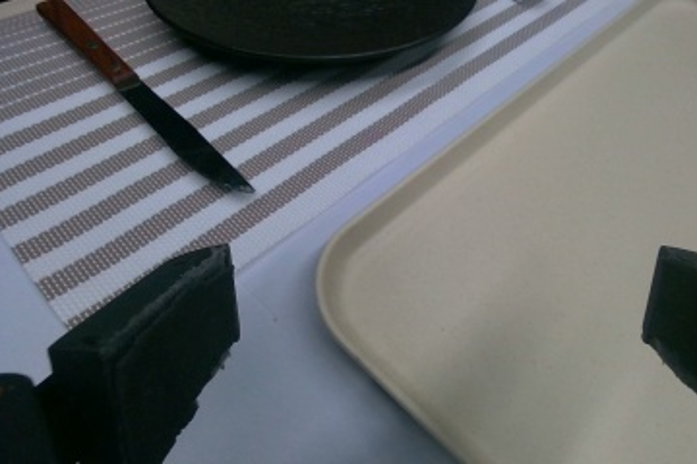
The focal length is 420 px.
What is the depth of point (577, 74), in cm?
25.5
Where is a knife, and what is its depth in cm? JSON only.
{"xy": [157, 109], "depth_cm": 21.0}
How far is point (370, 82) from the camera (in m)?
0.241
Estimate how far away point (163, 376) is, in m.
0.063
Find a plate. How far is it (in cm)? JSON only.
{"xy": [312, 26], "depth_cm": 25.4}
